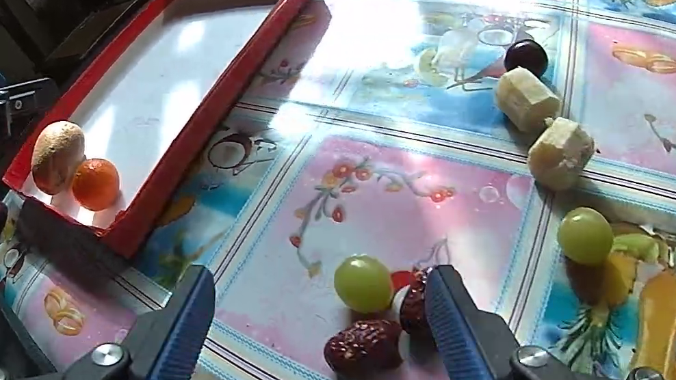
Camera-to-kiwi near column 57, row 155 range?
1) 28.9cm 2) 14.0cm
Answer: 1) 28.9cm
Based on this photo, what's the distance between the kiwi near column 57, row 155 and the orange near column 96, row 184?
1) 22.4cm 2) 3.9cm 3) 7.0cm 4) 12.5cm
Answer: 3) 7.0cm
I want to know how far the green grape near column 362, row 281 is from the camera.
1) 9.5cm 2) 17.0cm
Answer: 2) 17.0cm
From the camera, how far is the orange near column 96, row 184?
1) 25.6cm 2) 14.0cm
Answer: 1) 25.6cm
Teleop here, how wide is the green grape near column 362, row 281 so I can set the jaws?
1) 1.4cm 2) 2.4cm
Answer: 2) 2.4cm
